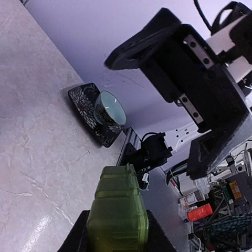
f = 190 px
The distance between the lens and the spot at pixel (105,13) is 599 mm.
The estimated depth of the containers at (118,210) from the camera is 73 mm.
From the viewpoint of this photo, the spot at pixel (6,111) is 303 mm away.
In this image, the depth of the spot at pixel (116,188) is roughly 92 mm.
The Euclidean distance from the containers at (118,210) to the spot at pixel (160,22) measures 142 mm.
